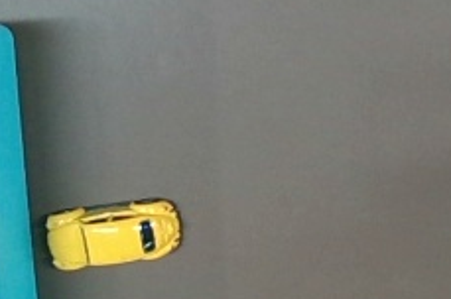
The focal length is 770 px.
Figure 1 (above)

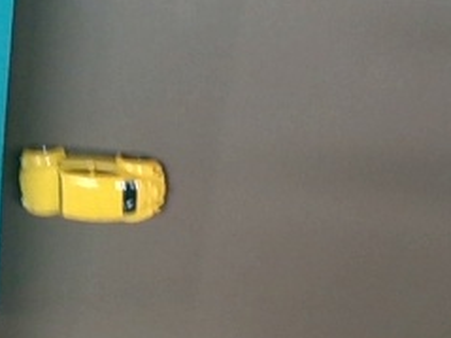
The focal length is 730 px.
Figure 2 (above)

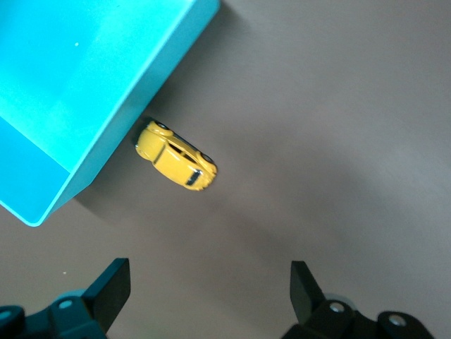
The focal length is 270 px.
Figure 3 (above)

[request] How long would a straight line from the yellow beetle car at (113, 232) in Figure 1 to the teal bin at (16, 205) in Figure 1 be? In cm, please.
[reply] 7.7 cm
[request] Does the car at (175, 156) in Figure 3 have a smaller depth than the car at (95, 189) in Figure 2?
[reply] yes
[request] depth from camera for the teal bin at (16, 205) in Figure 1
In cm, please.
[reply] 59.3 cm
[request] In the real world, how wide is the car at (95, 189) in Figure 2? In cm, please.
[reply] 4.7 cm
